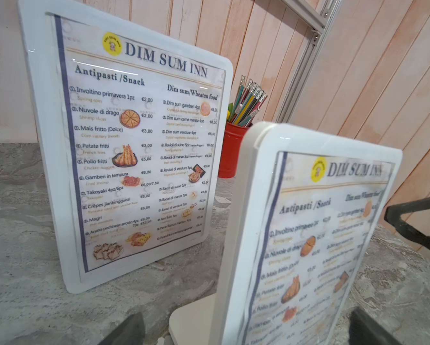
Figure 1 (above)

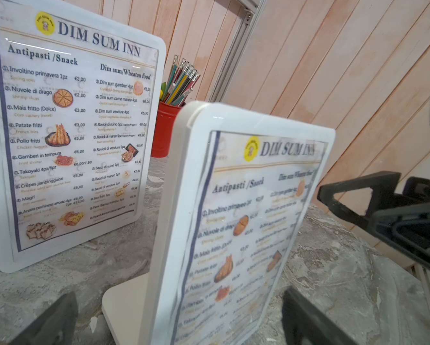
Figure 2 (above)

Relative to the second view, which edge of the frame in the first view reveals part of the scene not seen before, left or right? left
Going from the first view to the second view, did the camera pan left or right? right
